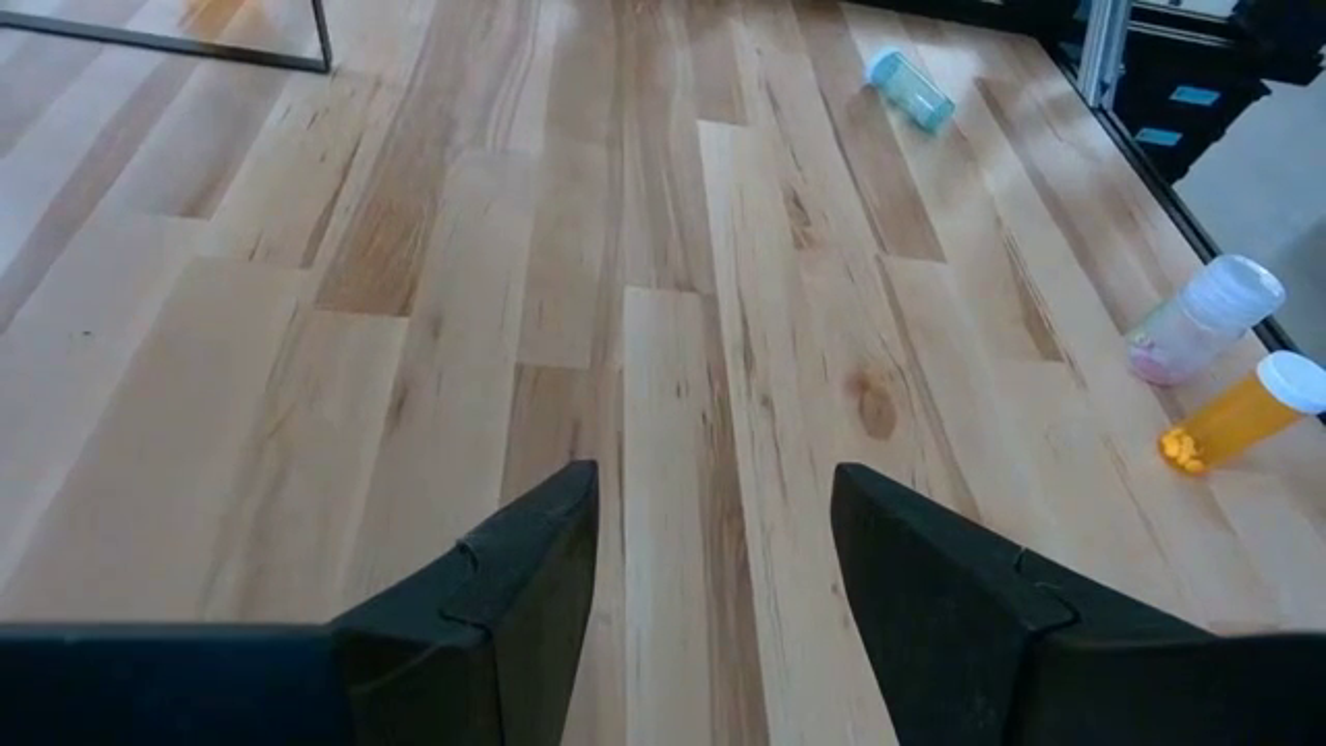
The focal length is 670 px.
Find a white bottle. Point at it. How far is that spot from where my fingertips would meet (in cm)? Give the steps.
Where the fingertips would meet: pixel (730, 496), depth ≈ 11.0 cm
White bottle: pixel (1231, 293), depth ≈ 29.4 cm
Forward = object depth - fingertip depth = 29.4 - 11.0 = 18.4 cm
Right of the fingertips ≈ 23.9 cm
Down from the fingertips ≈ -5.7 cm
Straight-line distance = √(forward² + right² + down²) = √(18.4² + 23.9² + (-5.7)²) = 30.7 cm
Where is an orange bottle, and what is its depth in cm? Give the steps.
Pixel: (1277, 396)
Opposite edges: (1231, 388), (1257, 439)
Span in the image = √((1257 - 1231)² + (439 - 388)²) = 57 px
Real span ≈ 2.4 cm
Depth = focal length · real span / span in the image = 670 · 2.4 / 57 = 28.2 cm
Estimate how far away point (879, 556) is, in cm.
8.9
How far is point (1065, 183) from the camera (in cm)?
43.6
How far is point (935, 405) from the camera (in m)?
0.300
